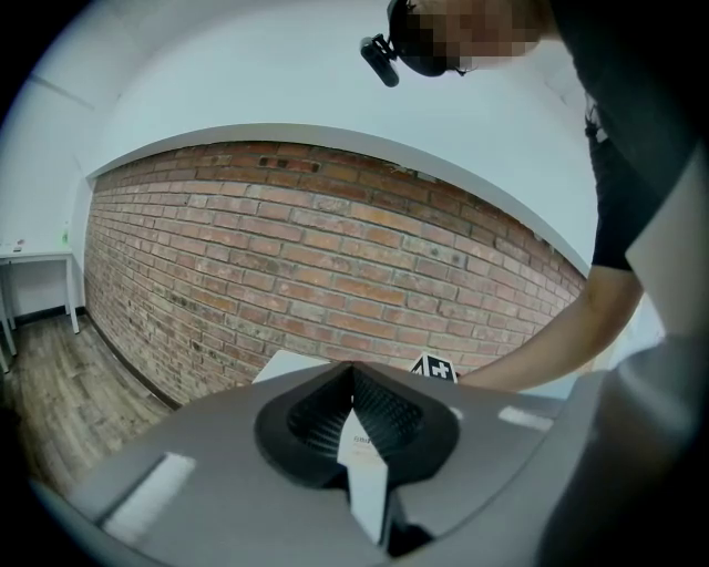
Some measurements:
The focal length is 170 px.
[INFO] the spot at (459,178) z distance from camera: 39.6 centimeters.
[INFO] lens-to-spot at (468,155) distance: 33.9 centimeters.
[INFO] the spot at (434,212) depth: 49.0 centimeters.
[INFO] depth of the spot at (352,198): 48.2 centimeters.
[INFO] the spot at (458,313) range from camera: 52.6 centimeters.
[INFO] d(the spot at (434,212), the spot at (352,198)): 26.8 centimeters.
